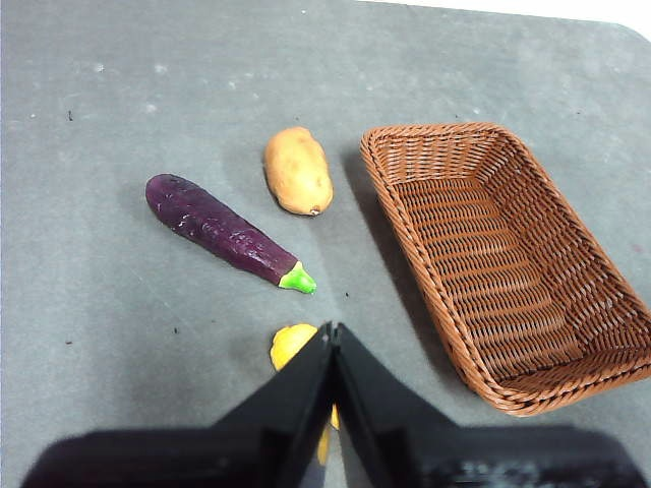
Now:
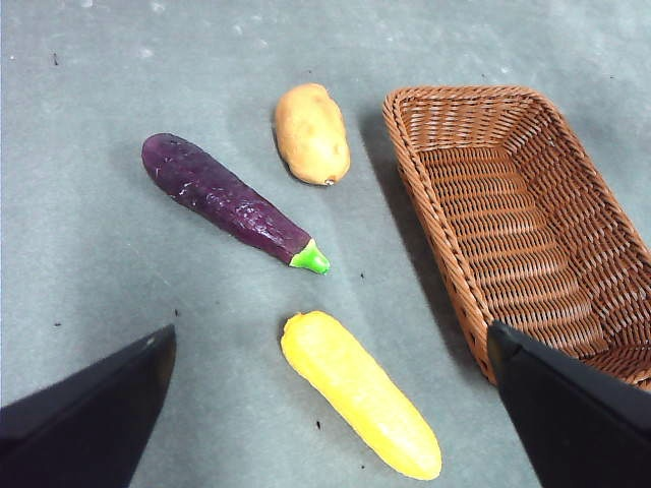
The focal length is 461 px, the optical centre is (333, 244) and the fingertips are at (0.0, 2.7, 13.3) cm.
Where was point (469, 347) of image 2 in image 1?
[448, 356]
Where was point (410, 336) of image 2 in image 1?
[393, 348]
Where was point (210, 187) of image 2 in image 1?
[205, 218]
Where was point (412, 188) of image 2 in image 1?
[388, 214]
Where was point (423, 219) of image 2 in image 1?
[400, 241]
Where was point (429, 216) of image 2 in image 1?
[404, 237]
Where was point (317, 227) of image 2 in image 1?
[305, 252]
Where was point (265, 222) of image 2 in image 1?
[256, 247]
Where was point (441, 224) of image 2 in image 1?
[415, 242]
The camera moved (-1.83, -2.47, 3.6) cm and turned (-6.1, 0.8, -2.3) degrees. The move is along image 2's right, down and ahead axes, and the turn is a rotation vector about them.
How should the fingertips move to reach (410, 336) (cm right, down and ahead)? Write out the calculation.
Match in image 1: (393, 348)
Lens distortion: small
With the camera's turn undone = (393, 348) rotated by (6.1, -0.8, 2.3) degrees = (382, 299)
Parallax in y = 299 − 336 = -37 px
Pixels from centre = 299 − 244 = 55 px
Depth = (focal length × move down − pixels from centre × move ahead) / parallax = (461 × (-2.47) − 55 × 3.6) / (-37) = (-1138.67 − 198) / (-37) = -1336.67 / (-37) = 36.1 cm
Right of the camera = (x − centre x) × depth / focal length = (410 − 333) × 36.1 / 461 = 6.0 cm
Down from the camera = (y − centre y) × depth / focal length = (336 − 244) × 36.1 / 461 = 7.2 cm
Offset = (right, down, depth) − fingertips = (6.0, 7.2, 36.1) − (0.0, 2.7, 13.3) = (6.0, 4.5, 22.8) cm
Would the fingertips close on that exact spot? no
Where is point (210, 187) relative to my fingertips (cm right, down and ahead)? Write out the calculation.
Match in image 1: (205, 218)
Lens distortion: small
With the camera's turn undone = (205, 218) rotated by (6.1, -0.8, 2.3) degrees = (199, 163)
Parallax in y = 163 − 187 = -24 px
Pixels from centre = 163 − 244 = -81 px
Depth = (focal length × move down − pixels from centre × move ahead) / parallax = (461 × (-2.47) − (-81) × 3.6) / (-24) = (-1138.67 − (-291.6)) / (-24) = -847.07 / (-24) = 35.3 cm
Right of the camera = (x − centre x) × depth / focal length = (210 − 333) × 35.3 / 461 = -9.4 cm
Down from the camera = (y − centre y) × depth / focal length = (187 − 244) × 35.3 / 461 = -4.4 cm
Offset = (right, down, depth) − fingertips = (-9.4, -4.4, 35.3) − (0.0, 2.7, 13.3) = (-9.4, -7.1, 22.0) cm
Would the fingertips close on that exact spot? no
